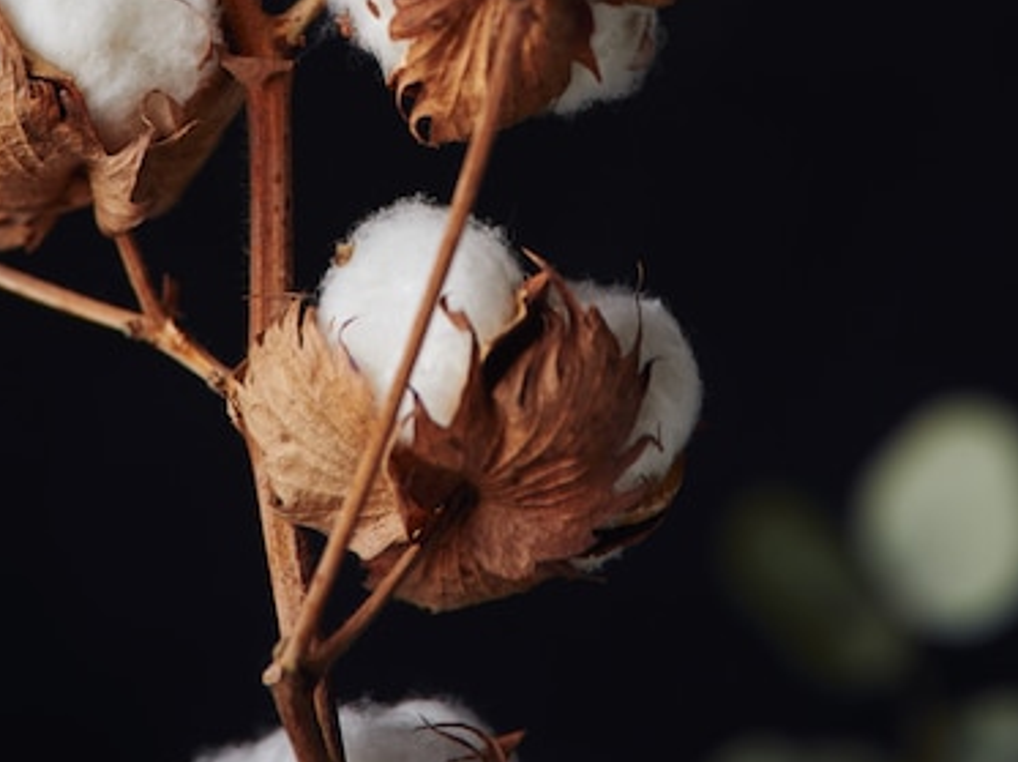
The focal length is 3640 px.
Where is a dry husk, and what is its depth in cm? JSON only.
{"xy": [470, 462], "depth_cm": 47.6}
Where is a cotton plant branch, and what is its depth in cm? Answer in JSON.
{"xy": [386, 419], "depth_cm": 44.5}
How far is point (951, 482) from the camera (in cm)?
44.0
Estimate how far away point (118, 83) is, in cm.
49.9
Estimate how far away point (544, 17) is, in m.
0.474
